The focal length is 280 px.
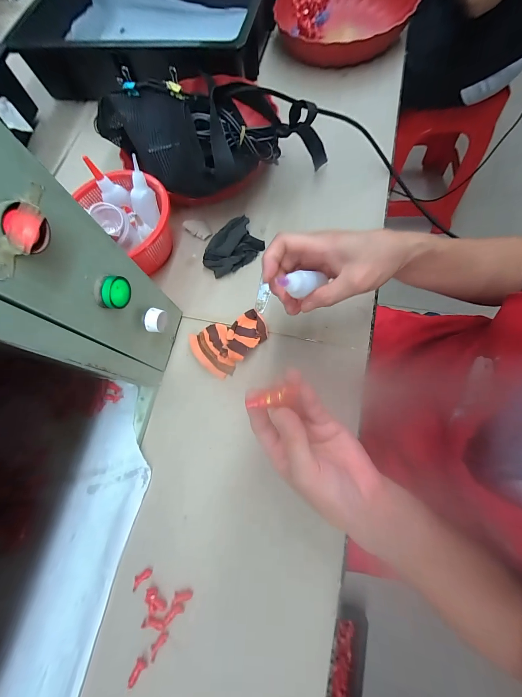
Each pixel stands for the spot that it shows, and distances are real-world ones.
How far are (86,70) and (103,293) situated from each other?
0.547m

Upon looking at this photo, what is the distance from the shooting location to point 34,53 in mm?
472

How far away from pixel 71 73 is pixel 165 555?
78.1 cm

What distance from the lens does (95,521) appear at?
0.304 meters

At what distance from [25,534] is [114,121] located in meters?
0.543

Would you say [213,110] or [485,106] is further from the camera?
[485,106]

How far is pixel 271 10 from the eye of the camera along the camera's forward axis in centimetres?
49.2

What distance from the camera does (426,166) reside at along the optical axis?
128.8 centimetres

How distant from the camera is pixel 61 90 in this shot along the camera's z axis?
541 millimetres

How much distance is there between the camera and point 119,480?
1.039 feet

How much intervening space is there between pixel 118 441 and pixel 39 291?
0.205 m

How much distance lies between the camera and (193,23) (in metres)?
0.582

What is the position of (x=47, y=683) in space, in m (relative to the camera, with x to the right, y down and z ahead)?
(-0.198, 0.310, 0.266)

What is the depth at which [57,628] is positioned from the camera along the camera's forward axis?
0.921 ft

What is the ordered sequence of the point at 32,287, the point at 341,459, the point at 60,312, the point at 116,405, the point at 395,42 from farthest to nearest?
the point at 395,42
the point at 116,405
the point at 341,459
the point at 60,312
the point at 32,287

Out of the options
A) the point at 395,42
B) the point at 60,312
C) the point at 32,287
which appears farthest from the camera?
the point at 395,42

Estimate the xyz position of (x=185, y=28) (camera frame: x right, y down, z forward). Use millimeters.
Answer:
(-162, -691, 588)

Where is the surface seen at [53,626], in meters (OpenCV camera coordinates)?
(-0.204, 0.273, 0.281)

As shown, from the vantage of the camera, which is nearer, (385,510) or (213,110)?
(385,510)

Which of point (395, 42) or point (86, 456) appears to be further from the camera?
point (395, 42)

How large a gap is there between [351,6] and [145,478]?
88.8cm

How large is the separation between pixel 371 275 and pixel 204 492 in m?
0.283

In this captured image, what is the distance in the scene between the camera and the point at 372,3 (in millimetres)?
516
